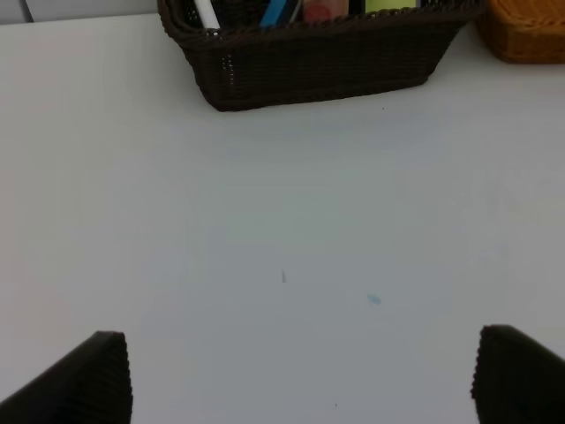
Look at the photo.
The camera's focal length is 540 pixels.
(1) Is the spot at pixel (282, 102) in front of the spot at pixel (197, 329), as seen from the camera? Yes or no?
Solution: no
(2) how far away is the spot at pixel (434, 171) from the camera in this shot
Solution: 54.9 cm
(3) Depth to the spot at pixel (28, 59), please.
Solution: 64.6 cm
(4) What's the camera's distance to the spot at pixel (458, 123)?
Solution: 59.9 cm
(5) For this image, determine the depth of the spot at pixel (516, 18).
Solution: 62.8 cm
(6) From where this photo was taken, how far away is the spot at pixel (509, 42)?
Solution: 64.3 cm
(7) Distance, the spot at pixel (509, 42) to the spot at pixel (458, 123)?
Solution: 13.4 cm
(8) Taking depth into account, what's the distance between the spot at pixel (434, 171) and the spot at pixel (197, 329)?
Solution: 28.7 cm
